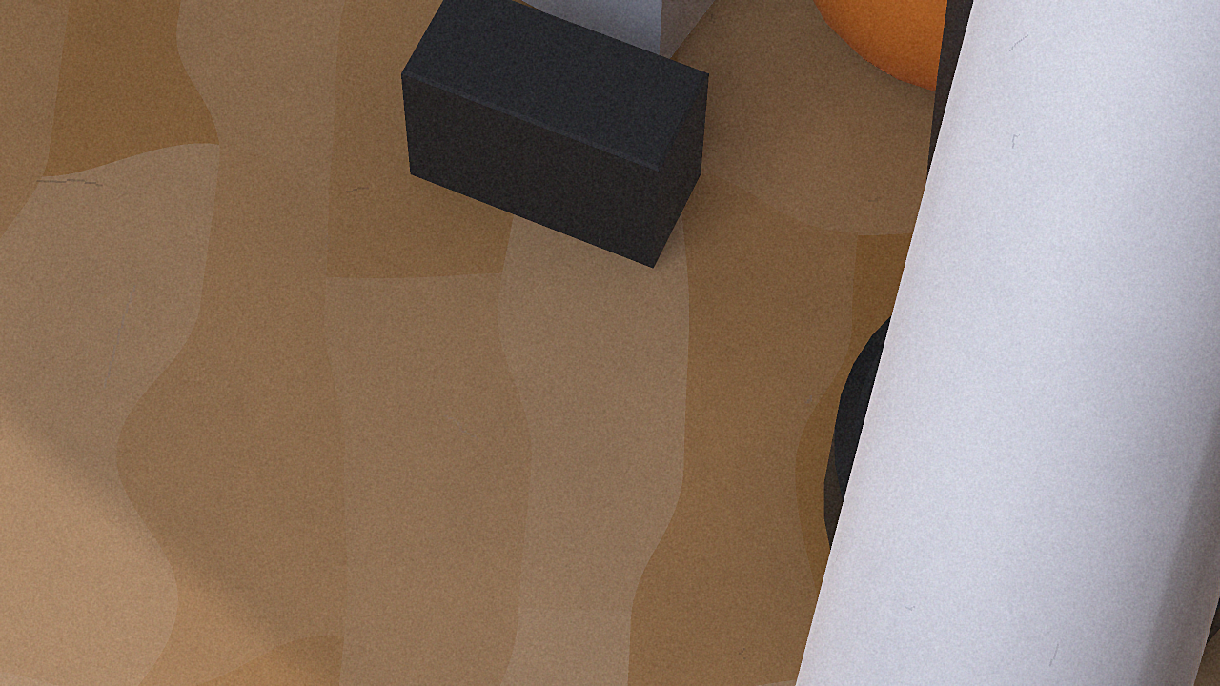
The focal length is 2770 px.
Question: dist the spot at pixel x=1085, y=534 to the block at x=556, y=124?
[A] 364 mm [B] 255 mm
Answer: [B] 255 mm

Question: How far away from the viewer does the block at x=556, y=124 sit?
[A] 1039 mm [B] 342 mm [C] 596 mm
Answer: [C] 596 mm

Question: What's the distance from my viewpoint to the spot at pixel x=1085, y=534?
[A] 168 mm [B] 363 mm
Answer: [B] 363 mm

